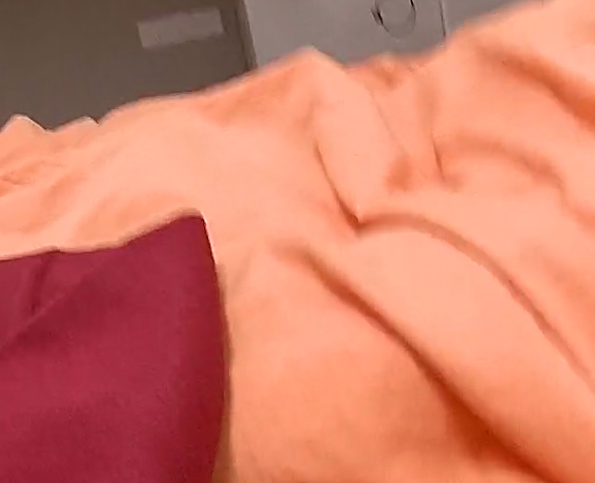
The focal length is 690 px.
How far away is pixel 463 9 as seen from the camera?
1.634 m

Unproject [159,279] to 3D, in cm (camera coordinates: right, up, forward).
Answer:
(-4.9, -1.3, 23.9)

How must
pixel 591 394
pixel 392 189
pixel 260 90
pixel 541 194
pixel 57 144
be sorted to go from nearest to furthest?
pixel 591 394 < pixel 541 194 < pixel 392 189 < pixel 260 90 < pixel 57 144

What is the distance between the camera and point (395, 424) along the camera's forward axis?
191 mm

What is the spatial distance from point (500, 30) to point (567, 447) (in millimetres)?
352

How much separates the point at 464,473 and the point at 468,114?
0.265m

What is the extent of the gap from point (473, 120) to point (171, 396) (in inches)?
10.68

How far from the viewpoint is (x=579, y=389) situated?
0.170m

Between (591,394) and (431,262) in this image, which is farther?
(431,262)

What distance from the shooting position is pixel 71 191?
1.414 feet

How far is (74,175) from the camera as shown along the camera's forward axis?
1.453 feet

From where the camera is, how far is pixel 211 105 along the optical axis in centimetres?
50.3

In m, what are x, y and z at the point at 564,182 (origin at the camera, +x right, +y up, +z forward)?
(0.105, 0.027, 0.255)

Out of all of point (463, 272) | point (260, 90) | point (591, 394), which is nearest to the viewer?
point (591, 394)

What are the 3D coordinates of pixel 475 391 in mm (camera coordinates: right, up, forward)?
(50, -39, 180)

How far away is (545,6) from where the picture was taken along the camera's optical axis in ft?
1.443

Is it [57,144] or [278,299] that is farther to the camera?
[57,144]

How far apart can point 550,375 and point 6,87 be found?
2191 mm

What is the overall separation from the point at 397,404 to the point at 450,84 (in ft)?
1.041

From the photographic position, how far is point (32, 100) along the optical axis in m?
2.080

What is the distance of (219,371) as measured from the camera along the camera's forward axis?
0.198 meters
